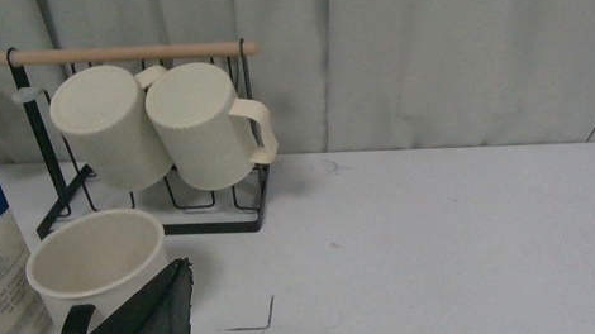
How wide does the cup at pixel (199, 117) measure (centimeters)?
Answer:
Approx. 8.4 cm
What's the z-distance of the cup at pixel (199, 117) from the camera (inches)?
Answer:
Approx. 16.2 in
